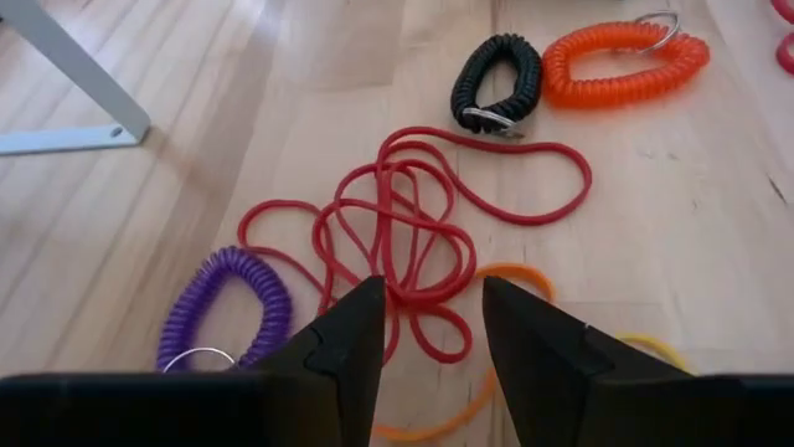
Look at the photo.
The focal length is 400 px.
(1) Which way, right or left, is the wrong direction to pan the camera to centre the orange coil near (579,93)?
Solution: left
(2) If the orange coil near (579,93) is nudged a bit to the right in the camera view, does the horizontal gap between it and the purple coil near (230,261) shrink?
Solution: no
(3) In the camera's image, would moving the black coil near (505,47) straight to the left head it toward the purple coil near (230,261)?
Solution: yes
